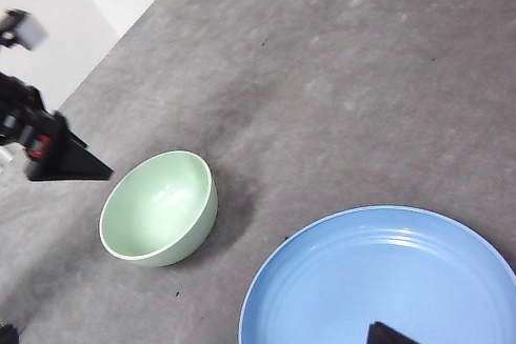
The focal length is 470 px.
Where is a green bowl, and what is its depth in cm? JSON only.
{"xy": [160, 208], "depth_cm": 55.0}
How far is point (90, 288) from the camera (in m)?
0.539
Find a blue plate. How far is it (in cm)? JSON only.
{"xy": [342, 310], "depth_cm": 37.3}
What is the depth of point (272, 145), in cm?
51.8
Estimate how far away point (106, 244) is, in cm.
49.8
